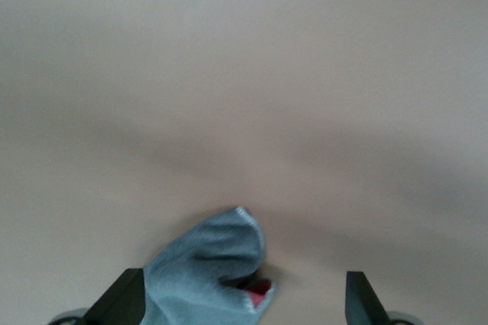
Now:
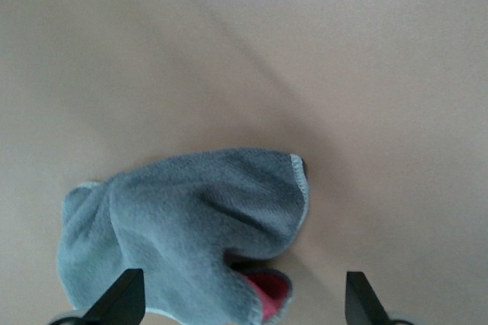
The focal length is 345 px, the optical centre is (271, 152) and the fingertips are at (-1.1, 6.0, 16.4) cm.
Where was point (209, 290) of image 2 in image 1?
[218, 301]
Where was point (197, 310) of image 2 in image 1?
out of view
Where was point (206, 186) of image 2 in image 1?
[195, 250]
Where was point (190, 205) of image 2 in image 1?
[191, 264]
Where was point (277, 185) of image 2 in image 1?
[236, 229]
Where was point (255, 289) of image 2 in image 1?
[246, 291]
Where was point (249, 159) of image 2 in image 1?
[214, 223]
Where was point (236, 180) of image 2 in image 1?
[211, 238]
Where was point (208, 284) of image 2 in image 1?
[216, 298]
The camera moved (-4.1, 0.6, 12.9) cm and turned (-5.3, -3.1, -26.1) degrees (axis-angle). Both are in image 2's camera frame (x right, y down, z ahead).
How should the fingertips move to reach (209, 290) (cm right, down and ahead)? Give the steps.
Same point in image 1: (218, 301)
Lens distortion: small
With the camera's turn undone = (218, 301) rotated by (5.3, 3.1, 26.1) degrees = (187, 232)
Disparity in y = 232 - 290 = -58 px
Pixels from centre = 232 - 152 = 80 px
Depth = (focal length * move down - pixels from centre * move ahead) / disparity = (345 * 0.6 - 80 * 12.9) / (-58) = (207 - 1032) / (-58) = -825 / (-58) = 14.2 cm
Right of the camera = (x - centre x) * depth / focal length = (209 - 271) * 14.2 / 345 = -2.6 cm
Down from the camera = (y - centre y) * depth / focal length = (290 - 152) * 14.2 / 345 = 5.7 cm
From the fingertips = (right, down, depth) - fingertips = (-2.6, 5.7, 14.2) - (-1.1, 6.0, 16.4) = (-1.5, -0.3, -2.2) cm
Between the fingers? yes
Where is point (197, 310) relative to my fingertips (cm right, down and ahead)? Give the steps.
Same point in image 1: out of view, so can't triangulate
Estimated depth ~ 24.2 cm
Right of the camera = (x - centre x) * depth / focal length = (197 - 271) * 24.2 / 345 = -5.2 cm
Down from the camera = (y - centre y) * depth / focal length = (310 - 152) * 24.2 / 345 = 11.1 cm
From the fingertips = (right, down, depth) - fingertips = (-5.2, 11.1, 24.2) - (-1.1, 6.0, 16.4) = (-4.1, 5.1, 7.8) cm
Between the fingers? no
